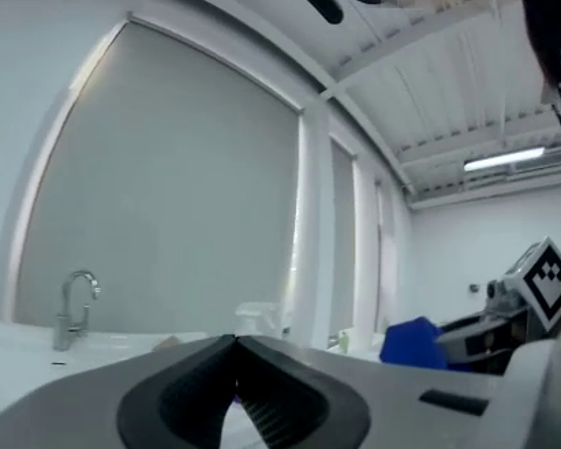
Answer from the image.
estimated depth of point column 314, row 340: 50.7 in
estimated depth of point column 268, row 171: 56.3 in
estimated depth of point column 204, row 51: 46.9 in
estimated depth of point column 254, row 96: 58.0 in
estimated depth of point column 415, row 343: 6.8 in
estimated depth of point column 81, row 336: 15.5 in
